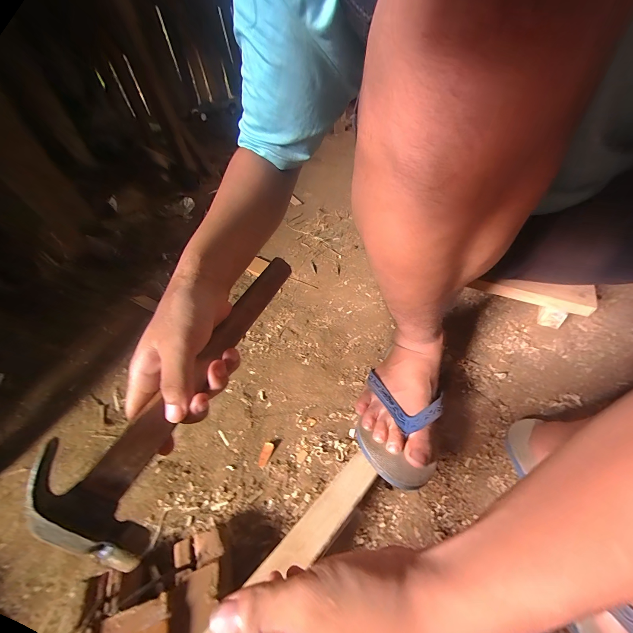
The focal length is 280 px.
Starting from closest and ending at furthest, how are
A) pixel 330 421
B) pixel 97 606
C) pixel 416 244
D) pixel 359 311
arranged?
pixel 416 244 < pixel 97 606 < pixel 330 421 < pixel 359 311

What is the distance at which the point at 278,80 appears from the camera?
0.794 feet

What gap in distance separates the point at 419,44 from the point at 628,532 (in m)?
0.21

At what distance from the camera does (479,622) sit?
12.2 centimetres

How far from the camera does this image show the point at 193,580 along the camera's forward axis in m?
0.25

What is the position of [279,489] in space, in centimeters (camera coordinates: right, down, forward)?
(-4.6, 21.4, 34.0)

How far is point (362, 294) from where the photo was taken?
605 millimetres

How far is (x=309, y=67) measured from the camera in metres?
0.24

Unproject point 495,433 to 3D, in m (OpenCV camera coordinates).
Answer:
(0.251, 0.164, 0.386)

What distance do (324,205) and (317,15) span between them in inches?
35.94

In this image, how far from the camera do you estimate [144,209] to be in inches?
35.72

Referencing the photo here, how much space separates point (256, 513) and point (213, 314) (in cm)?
24.8

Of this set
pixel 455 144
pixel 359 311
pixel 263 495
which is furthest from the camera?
pixel 359 311

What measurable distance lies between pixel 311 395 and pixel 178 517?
0.22 m

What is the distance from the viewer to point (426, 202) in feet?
0.46

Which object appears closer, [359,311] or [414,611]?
[414,611]

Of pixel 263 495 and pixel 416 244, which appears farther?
pixel 263 495

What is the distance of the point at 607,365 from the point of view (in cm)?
45.2

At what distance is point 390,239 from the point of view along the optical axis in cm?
18.6

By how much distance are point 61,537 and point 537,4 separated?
0.33 metres

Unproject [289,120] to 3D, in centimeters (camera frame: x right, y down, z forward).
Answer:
(-2.6, -19.4, 27.2)

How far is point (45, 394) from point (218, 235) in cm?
43.6
